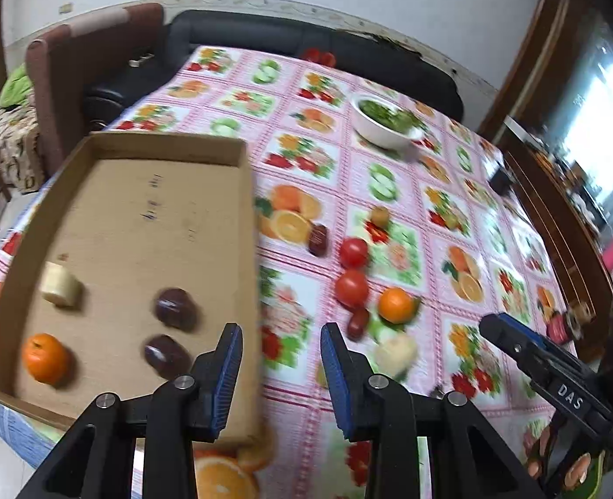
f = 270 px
Need to know if the pale chunk located at (397, 353) is further from the camera than the dark date located at (318, 241).
=> No.
The cardboard tray located at (154, 148) is it farther from camera than pixel (133, 112)?
=> No.
Work out how far pixel (125, 316) is from the camera's viewpoint. In millimetres, please.
=> 166 mm.
